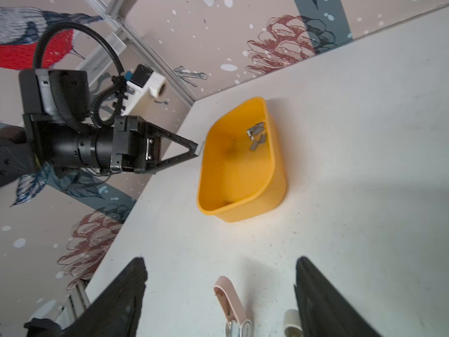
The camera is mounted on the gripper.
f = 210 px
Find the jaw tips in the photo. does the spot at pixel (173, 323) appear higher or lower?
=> lower
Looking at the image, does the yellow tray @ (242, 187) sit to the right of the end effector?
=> yes
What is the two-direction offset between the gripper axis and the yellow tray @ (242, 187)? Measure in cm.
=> 5.0 cm to the right, then 16.9 cm down
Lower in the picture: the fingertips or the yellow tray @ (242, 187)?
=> the fingertips
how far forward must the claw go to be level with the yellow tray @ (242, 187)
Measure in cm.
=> 28.1 cm
